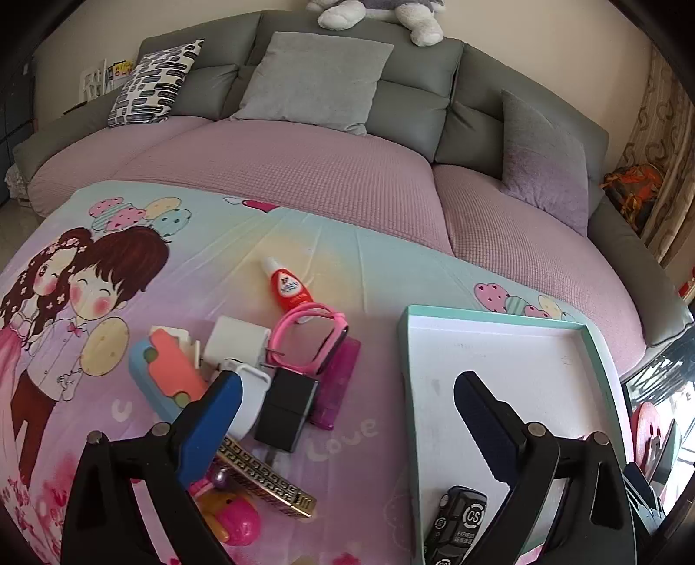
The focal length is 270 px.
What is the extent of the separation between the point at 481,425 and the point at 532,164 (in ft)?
2.690

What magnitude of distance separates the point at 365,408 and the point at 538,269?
42.9cm

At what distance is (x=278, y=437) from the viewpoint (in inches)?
5.53

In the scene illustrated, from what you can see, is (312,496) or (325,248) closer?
(312,496)

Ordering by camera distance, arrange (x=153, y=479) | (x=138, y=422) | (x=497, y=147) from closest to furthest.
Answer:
(x=153, y=479) < (x=138, y=422) < (x=497, y=147)

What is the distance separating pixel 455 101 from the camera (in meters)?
0.680

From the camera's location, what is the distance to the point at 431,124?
0.702 meters

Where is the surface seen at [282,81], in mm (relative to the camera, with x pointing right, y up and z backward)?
(-180, 611, -549)

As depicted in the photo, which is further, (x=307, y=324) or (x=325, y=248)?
(x=325, y=248)

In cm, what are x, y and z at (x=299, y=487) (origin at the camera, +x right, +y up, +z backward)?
(-3.2, -12.8, -14.8)

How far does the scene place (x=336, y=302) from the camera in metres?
0.253

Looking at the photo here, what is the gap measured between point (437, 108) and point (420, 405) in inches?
35.54

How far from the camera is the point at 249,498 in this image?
125 millimetres

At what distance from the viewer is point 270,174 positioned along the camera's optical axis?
40.5 cm

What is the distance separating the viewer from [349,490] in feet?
0.496

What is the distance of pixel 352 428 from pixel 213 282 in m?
0.184

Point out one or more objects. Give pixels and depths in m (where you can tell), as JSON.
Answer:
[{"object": "black toy car", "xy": [456, 526]}, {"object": "teal box", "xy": [532, 377], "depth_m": 0.230}, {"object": "printed cloth", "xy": [217, 244], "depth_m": 0.270}]

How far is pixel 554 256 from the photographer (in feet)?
1.420
